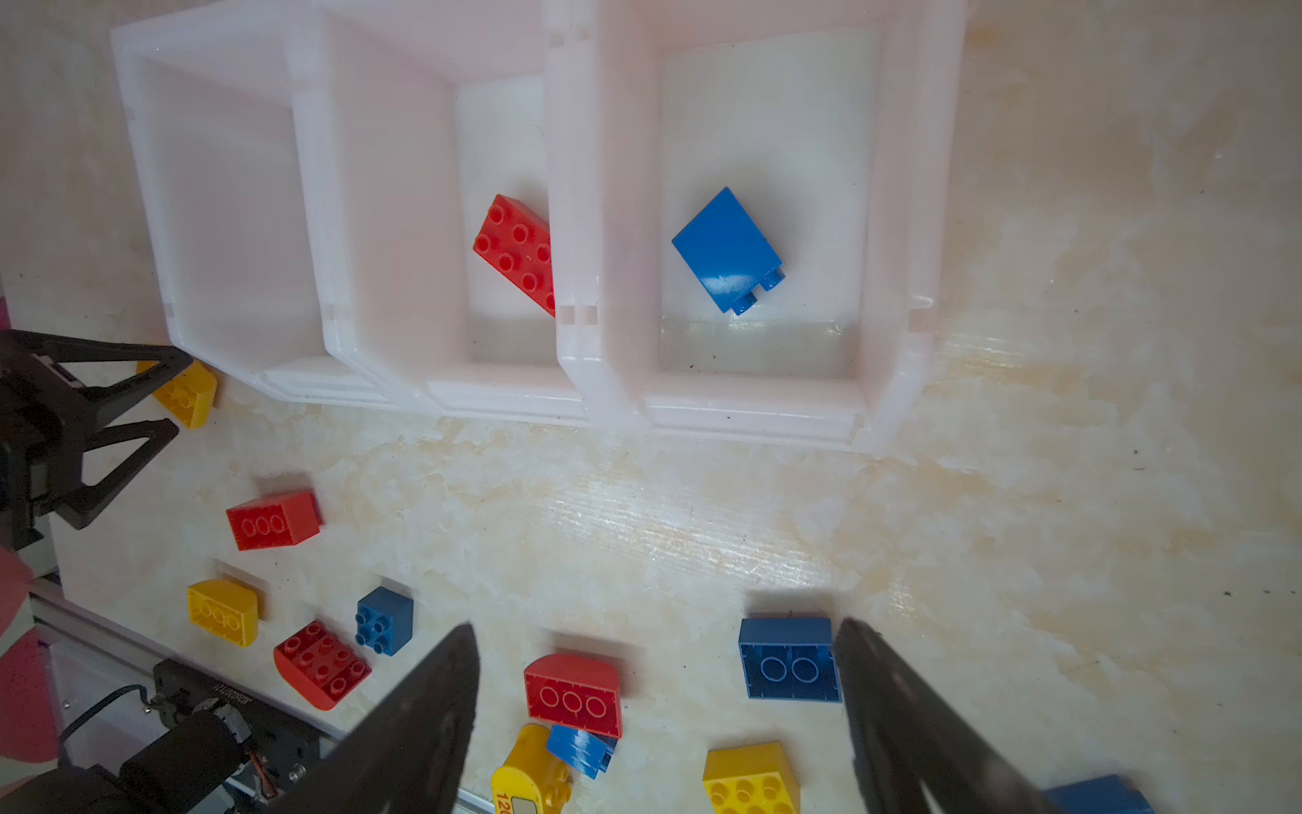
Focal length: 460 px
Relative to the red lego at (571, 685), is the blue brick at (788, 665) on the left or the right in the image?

right

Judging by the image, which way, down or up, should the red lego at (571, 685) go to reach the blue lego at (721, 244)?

up

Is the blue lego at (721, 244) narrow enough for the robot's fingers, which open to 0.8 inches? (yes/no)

no

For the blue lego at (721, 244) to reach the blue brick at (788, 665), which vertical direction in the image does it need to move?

down

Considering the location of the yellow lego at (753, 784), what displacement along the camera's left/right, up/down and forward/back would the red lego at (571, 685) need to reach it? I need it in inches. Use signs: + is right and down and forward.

(+4.2, +1.5, -0.9)

